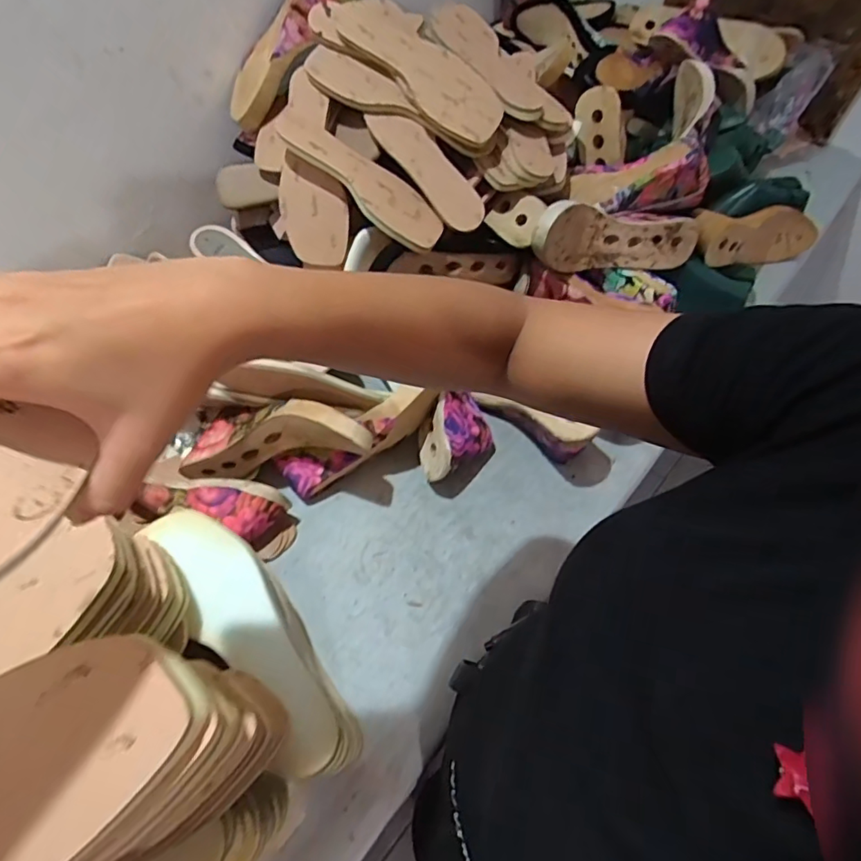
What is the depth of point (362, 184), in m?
0.64
